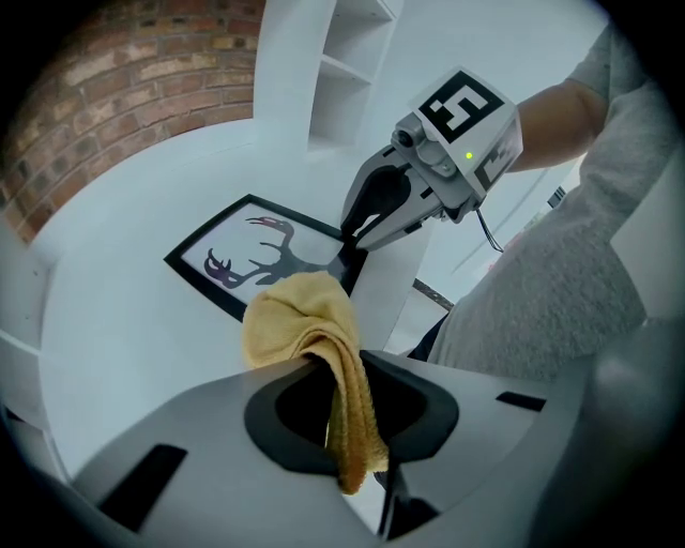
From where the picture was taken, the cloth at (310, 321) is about 4.4 in away.
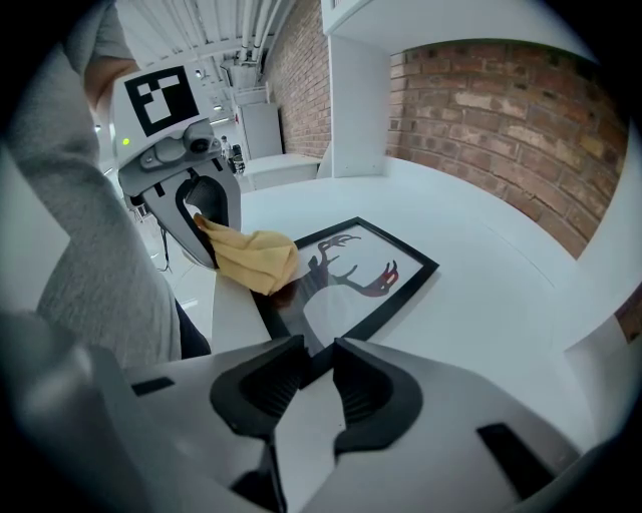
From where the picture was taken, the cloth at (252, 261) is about 5.1 in away.
